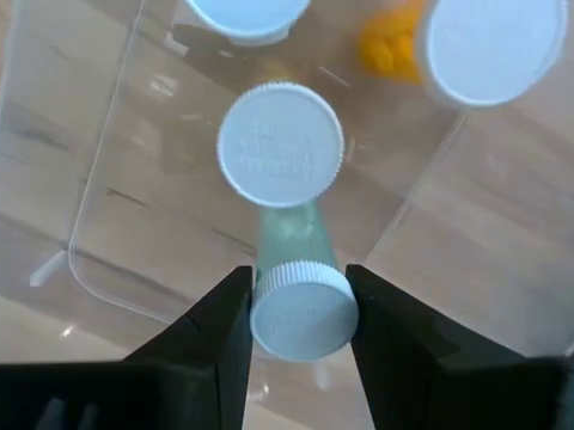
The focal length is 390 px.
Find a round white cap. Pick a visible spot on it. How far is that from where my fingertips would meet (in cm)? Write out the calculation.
Where the fingertips would meet: at (305, 280), depth ≈ 10.9 cm
Round white cap: at (489, 41), depth ≈ 7.1 cm
Ahead = object depth - fingertip depth = 7.1 - 10.9 = -3.8 cm
Right of the fingertips ≈ 3.0 cm
Down from the fingertips ≈ -5.0 cm
Distance = sqrt(ahead^2 + right^2 + down^2) = sqrt((-3.8)^2 + 3.0^2 + (-5.0)^2) = 7.0 cm
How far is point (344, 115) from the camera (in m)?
0.141
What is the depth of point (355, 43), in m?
0.131
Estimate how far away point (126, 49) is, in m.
0.133
